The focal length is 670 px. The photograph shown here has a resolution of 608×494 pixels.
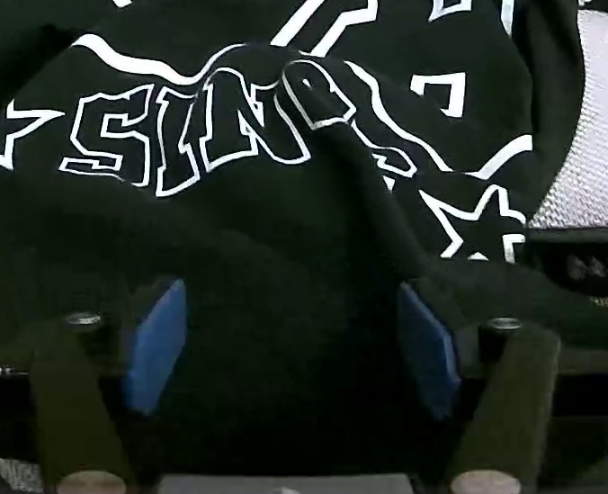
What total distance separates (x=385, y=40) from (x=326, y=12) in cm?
3.4

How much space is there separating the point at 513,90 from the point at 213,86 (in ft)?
0.530

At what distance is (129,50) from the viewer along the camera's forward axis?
27.7cm

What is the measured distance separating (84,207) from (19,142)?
0.046m

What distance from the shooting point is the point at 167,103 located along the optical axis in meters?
0.257

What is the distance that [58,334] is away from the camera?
98mm

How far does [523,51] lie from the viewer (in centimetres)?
35.0

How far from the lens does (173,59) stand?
0.904ft

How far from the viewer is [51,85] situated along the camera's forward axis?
259mm

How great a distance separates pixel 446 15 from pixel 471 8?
0.017 m

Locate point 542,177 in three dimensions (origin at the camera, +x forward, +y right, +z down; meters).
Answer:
(0.303, 0.114, -0.030)

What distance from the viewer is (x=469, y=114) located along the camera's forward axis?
314mm

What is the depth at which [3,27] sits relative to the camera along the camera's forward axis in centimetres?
29.7

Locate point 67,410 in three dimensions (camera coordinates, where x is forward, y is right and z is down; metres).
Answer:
(0.078, -0.029, 0.021)

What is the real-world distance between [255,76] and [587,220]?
169mm

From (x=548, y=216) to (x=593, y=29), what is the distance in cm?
16.5

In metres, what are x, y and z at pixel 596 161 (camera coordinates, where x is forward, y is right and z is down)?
(0.318, 0.151, -0.040)

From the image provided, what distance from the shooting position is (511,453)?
2.76 inches
